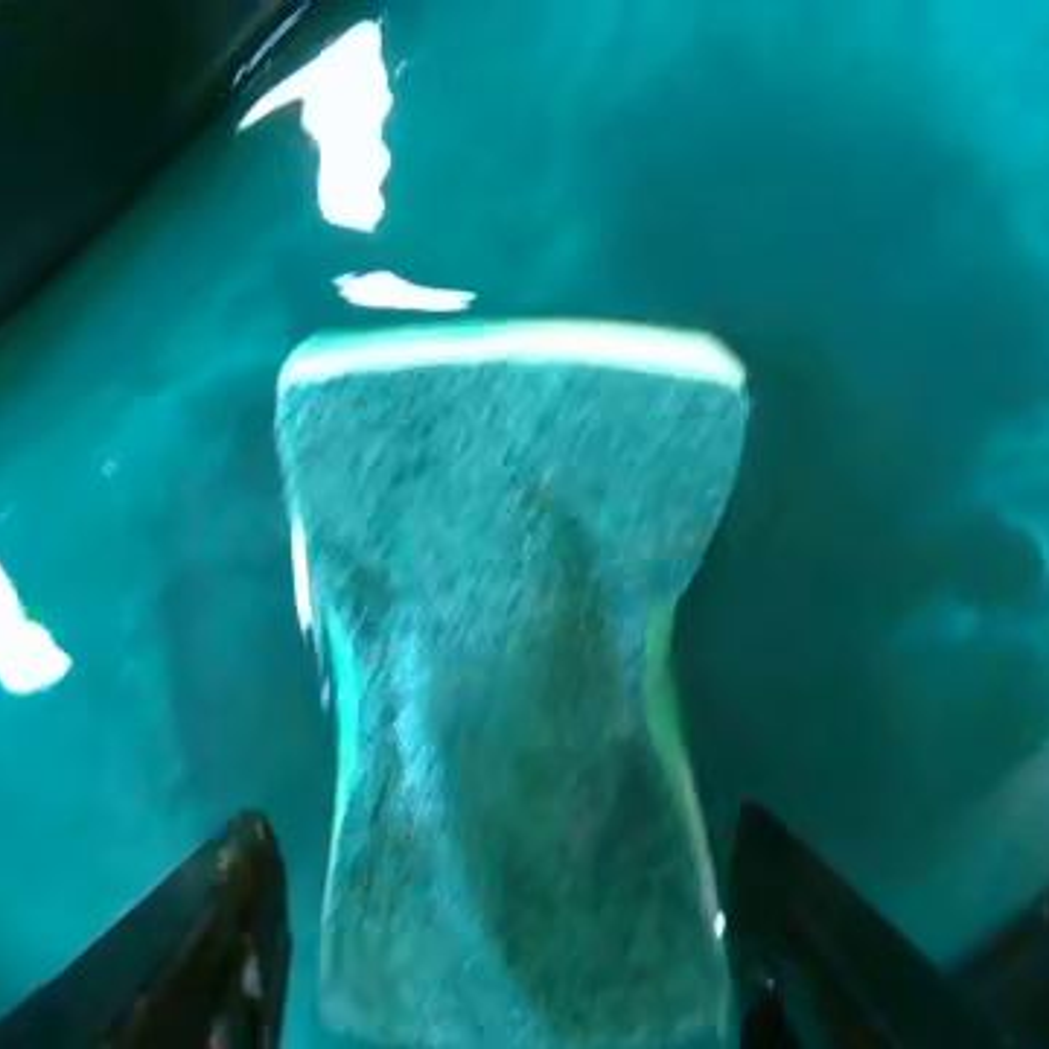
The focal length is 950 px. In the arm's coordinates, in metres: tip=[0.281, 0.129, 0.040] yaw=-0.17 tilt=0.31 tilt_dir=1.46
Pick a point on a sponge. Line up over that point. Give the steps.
Sponge: at (508, 584)
Where the gripper would land: (505, 770)
Offset right in the picture ≈ 0.000 m
Offset up in the picture ≈ 0.023 m
Picture right, in the arm's axes = (cos(yaw), sin(yaw)) = (cos(-0.17), sin(-0.17)) = (0.986, -0.169)
Picture up, in the arm's axes = (-sin(yaw), cos(yaw)) = (0.169, 0.986)
Move = offset right × picture right + offset up × picture up = 0.000 × (0.986, -0.169) + 0.023 × (0.169, 0.986) = (0.004, 0.023) m
Target = tip + move = (0.281, 0.129) + (0.004, 0.023) = (0.285, 0.152) m
Length of the move = √(0.004² + 0.023²) = 0.023 m
Lined up before moving (within 0.02 m)? 0.023 ≥ 0.02, so no
